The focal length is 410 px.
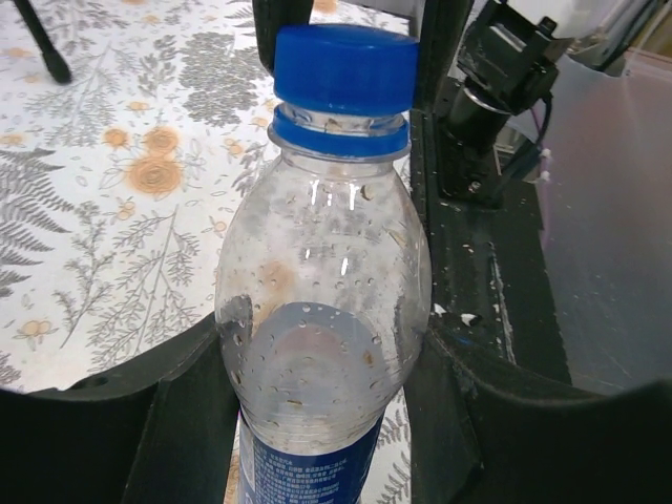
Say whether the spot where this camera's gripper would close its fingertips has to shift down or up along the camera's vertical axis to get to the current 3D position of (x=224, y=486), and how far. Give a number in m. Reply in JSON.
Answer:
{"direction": "down", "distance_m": 0.045}

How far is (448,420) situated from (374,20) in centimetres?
60.2

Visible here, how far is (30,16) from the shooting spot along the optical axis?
34.8cm

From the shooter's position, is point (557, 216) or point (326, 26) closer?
point (326, 26)

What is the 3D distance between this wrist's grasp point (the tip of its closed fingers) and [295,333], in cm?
5.5

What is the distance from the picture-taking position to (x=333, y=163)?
0.286 feet

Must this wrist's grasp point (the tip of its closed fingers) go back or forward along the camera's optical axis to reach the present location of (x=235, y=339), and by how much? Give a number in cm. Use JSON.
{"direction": "back", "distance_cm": 4.8}

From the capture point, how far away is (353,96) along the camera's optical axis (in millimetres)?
78

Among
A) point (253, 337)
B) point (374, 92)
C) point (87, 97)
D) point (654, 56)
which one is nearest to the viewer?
point (374, 92)

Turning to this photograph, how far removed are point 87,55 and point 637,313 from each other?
607 millimetres

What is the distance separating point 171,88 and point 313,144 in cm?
39.4

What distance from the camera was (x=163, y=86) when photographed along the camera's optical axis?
415 mm

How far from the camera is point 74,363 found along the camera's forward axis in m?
0.268

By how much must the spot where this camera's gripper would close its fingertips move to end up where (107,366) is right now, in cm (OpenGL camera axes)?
(-14.5, -5.6, -12.2)

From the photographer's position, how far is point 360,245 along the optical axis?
9.2 centimetres

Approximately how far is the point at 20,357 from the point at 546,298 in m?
0.420

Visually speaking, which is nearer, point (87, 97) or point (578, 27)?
point (578, 27)

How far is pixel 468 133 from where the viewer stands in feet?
1.439

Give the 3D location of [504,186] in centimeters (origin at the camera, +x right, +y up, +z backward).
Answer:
(18.9, 7.4, -43.9)

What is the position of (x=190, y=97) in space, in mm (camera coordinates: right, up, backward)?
(-139, 161, -415)

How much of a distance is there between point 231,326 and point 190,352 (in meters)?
0.013

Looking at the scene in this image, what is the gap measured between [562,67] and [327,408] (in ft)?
2.277

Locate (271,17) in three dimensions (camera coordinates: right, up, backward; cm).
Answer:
(-1.2, 4.9, -8.4)

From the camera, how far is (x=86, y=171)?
0.345m

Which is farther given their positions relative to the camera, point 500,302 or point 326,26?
point 500,302

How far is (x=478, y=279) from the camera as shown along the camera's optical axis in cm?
37.8

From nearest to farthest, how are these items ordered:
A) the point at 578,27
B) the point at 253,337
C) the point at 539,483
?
the point at 539,483 → the point at 253,337 → the point at 578,27
